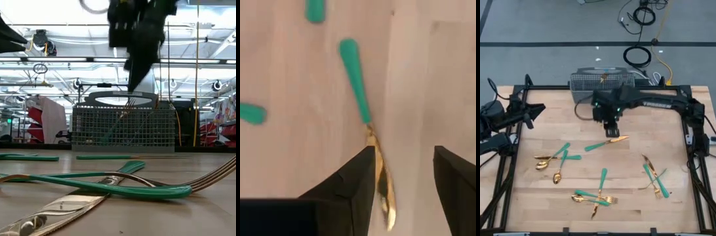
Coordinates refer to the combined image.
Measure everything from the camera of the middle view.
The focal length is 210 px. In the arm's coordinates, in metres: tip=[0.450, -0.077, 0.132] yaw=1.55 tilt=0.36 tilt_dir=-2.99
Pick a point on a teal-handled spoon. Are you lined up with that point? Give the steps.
Teal-handled spoon: pixel (359, 90)
Spot straight below the gripper: (400, 135)
Error right in the image: about -0.047 m
Error up in the image: about 0.052 m
Image right, in the arm's axes = (cos(yaw), sin(yaw)) = (cos(1.55), sin(1.55)) = (0.021, 1.000)
Image up, in the arm's axes = (-sin(yaw), cos(yaw)) = (-1.000, 0.021)
Move = error right * image right + error up * image up = -0.047 * (0.021, 1.000) + 0.052 * (-1.000, 0.021) = (-0.053, -0.046) m
Target = tip + move = (0.450, -0.077) + (-0.053, -0.046) = (0.397, -0.123) m
Length of the move = sqrt((-0.053)^2 + (-0.046)^2) = 0.070 m
Lined up (within 0.02 m)? 0.070 >= 0.02, so no
